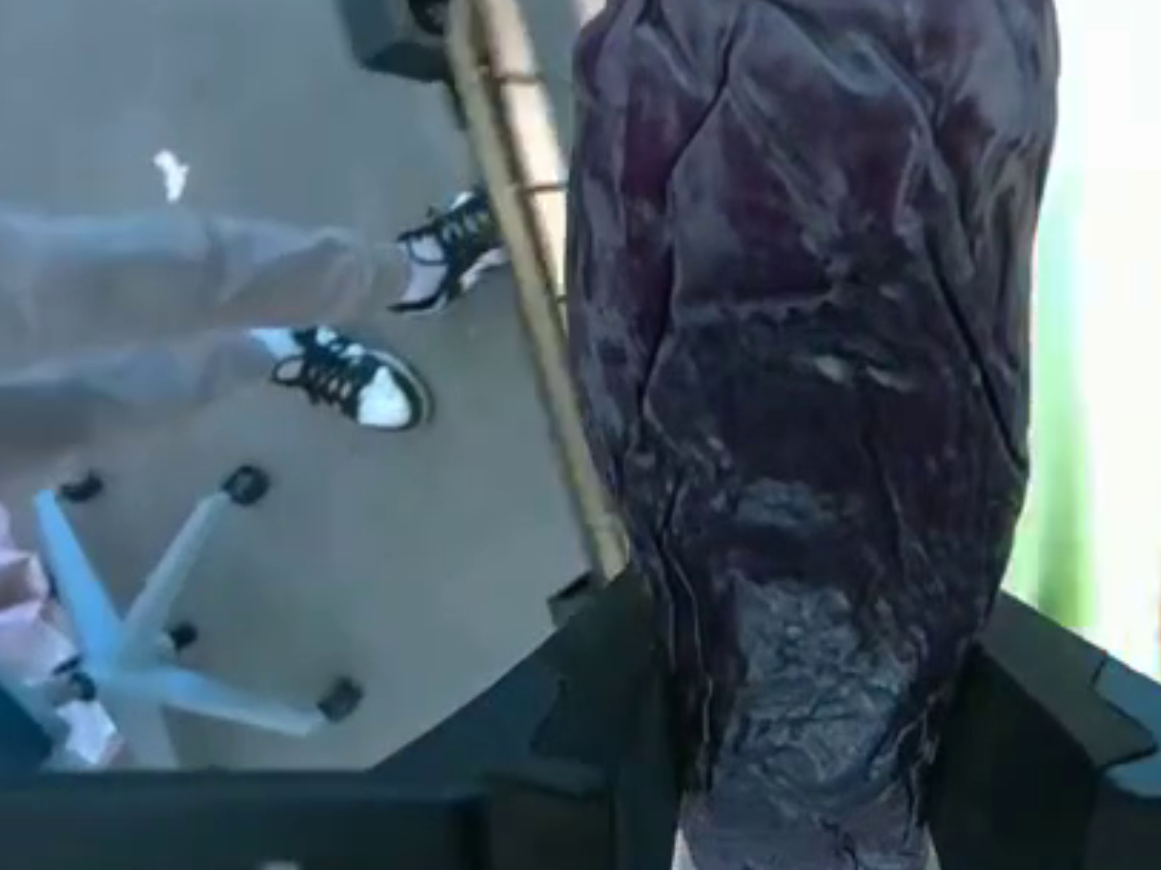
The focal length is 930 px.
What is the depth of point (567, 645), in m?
0.077
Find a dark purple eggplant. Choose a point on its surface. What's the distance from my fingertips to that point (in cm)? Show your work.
Where the fingertips would meet: pixel (804, 576), depth ≈ 10.9 cm
Dark purple eggplant: pixel (816, 50), depth ≈ 6.4 cm
Forward = object depth - fingertip depth = 6.4 - 10.9 = -4.5 cm
Right of the fingertips ≈ -0.3 cm
Down from the fingertips ≈ -4.4 cm
Total distance = √(forward² + right² + down²) = √((-4.5)² + (-0.3)² + (-4.4)²) = 6.3 cm
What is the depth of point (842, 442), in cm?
7.3
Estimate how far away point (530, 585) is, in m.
1.309
